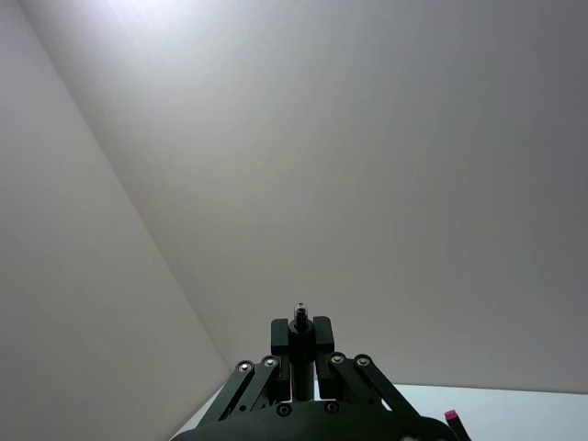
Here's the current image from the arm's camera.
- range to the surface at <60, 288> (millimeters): 698
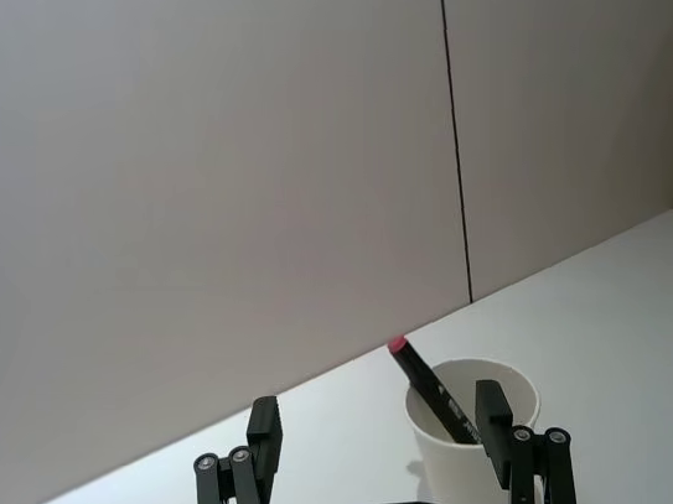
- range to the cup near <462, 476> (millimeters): 279
